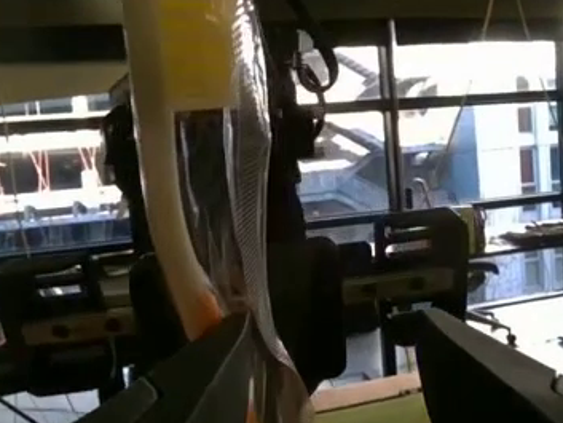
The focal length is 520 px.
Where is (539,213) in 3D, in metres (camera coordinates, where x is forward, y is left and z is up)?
(4.206, -2.136, -0.013)

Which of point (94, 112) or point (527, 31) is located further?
point (527, 31)

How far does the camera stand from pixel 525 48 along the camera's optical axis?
4.022 meters

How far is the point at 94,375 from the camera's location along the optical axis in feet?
0.683

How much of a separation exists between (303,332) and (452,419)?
4.13 inches

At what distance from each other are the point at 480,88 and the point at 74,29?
2915 millimetres

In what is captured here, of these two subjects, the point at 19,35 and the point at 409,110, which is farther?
the point at 409,110

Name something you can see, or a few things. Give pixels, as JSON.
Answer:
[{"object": "yellowish wrapped toothbrush", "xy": [190, 144]}]

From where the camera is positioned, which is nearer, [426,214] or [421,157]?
[426,214]

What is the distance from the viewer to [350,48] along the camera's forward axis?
3.728 metres

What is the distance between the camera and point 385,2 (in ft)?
11.896

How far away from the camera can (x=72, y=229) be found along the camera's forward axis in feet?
11.049

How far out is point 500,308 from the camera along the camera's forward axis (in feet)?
13.154

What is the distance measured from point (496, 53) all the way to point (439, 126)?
2.367 ft

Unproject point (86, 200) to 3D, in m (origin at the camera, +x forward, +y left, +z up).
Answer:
(3.373, 1.260, 0.070)

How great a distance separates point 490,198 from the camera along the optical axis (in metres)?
4.109

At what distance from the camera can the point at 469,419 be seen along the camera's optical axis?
0.079 meters

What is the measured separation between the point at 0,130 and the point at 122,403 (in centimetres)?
364.7
